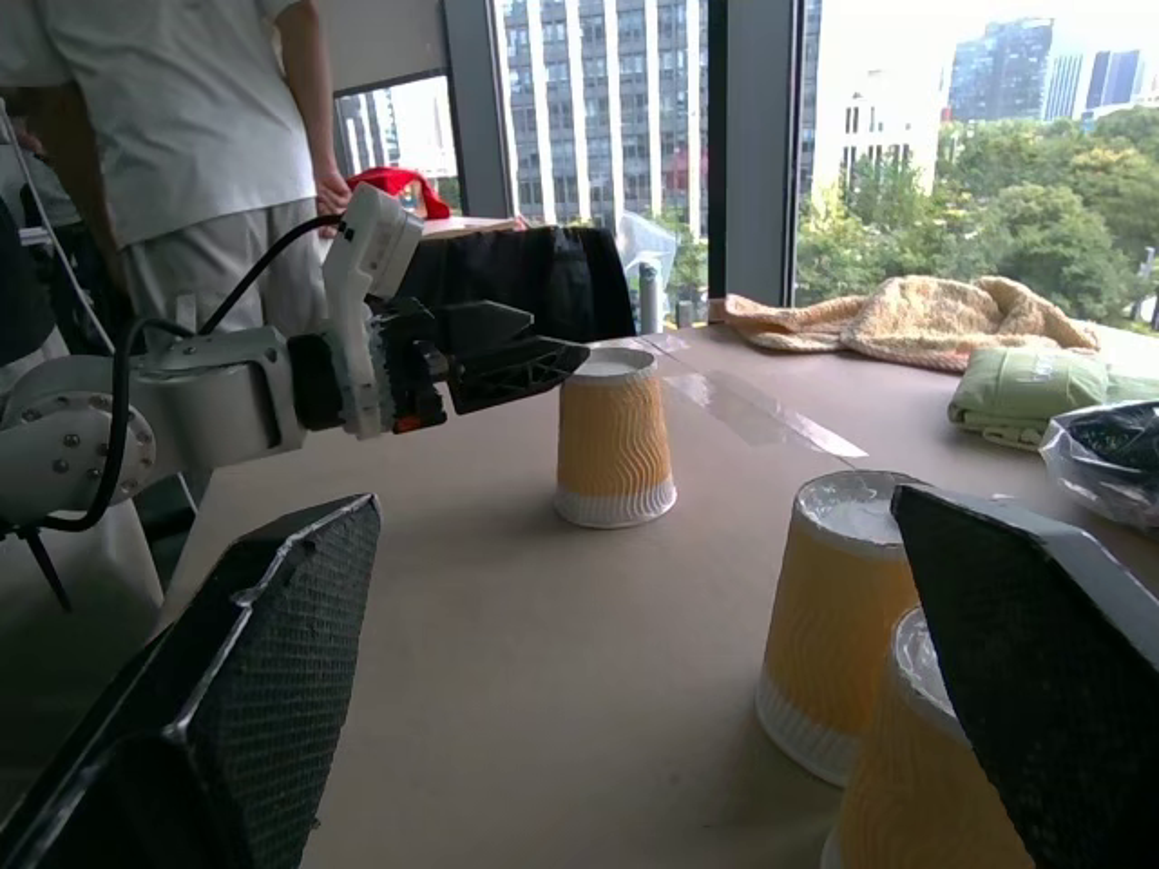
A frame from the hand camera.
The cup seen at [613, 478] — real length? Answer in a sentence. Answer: My estimate is 9.9 cm.
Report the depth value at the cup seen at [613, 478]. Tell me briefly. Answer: Close to 38.8 cm.
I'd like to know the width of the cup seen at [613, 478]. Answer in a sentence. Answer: My estimate is 5.8 cm.
